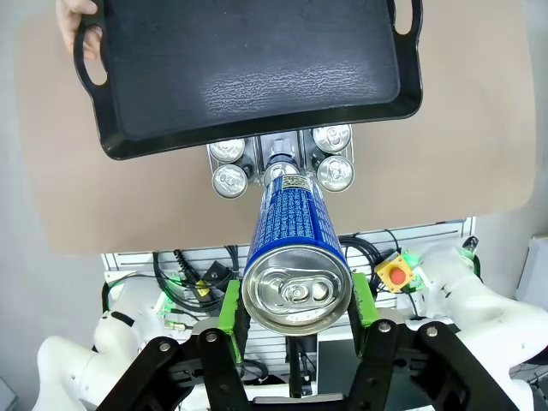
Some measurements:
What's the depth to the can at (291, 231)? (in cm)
15.1 centimeters
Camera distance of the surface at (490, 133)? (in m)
0.519 meters
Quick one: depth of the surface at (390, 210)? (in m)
0.581 meters
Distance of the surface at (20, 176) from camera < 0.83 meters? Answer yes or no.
no
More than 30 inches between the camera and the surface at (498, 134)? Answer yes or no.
no
